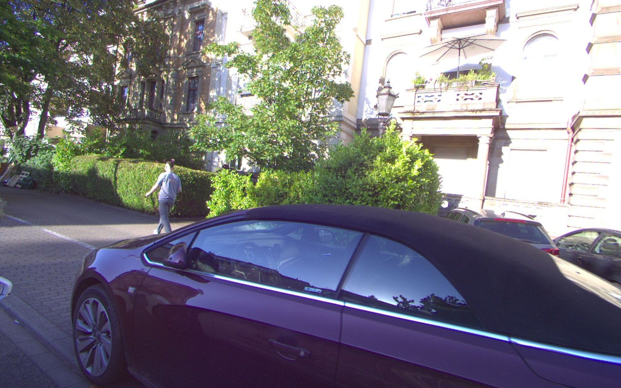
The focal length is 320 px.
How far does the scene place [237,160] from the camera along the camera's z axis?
1066 cm

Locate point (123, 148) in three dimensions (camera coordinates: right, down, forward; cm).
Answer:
(-875, -243, 1481)

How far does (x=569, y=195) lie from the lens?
33.4 ft

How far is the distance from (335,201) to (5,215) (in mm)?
8833

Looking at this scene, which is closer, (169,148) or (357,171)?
(357,171)

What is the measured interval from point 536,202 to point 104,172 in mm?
14610

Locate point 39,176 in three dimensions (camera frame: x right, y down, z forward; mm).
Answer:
(-12684, -1165, 14877)

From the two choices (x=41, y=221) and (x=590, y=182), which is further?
(x=590, y=182)

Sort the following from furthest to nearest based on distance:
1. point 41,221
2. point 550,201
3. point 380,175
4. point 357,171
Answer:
point 550,201 > point 41,221 > point 357,171 > point 380,175

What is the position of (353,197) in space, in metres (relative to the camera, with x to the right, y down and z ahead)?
(0.87, -0.11, 6.65)

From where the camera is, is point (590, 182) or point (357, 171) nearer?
point (357, 171)

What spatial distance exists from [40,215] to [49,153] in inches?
340

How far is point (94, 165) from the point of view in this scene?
11.9 metres

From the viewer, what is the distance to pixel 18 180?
612 inches

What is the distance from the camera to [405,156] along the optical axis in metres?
6.69

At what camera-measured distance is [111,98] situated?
64.1 ft

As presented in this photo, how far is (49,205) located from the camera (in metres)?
11.1

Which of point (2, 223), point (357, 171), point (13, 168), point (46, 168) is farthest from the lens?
point (13, 168)

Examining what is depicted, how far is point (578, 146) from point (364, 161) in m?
7.40

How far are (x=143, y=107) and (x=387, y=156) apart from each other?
22768 mm

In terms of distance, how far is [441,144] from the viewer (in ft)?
42.5

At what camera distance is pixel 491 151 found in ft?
39.3

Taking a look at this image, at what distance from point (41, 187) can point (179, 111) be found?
373 inches
